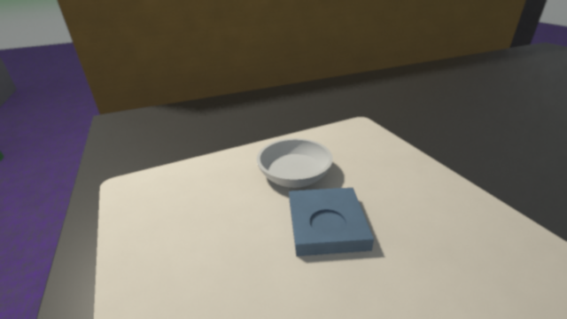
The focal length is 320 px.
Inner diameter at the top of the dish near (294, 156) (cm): 8.4
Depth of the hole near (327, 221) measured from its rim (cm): 0.4
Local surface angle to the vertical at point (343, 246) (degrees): 0
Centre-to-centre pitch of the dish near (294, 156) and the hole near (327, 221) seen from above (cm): 10.9
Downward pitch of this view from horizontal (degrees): 33
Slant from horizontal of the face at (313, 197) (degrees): 0
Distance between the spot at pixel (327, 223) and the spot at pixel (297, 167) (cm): 10.8
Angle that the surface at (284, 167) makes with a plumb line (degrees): 90
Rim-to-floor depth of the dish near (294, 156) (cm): 1.7
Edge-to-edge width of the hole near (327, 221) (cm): 3.5
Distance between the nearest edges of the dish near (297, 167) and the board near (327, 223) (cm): 1.2
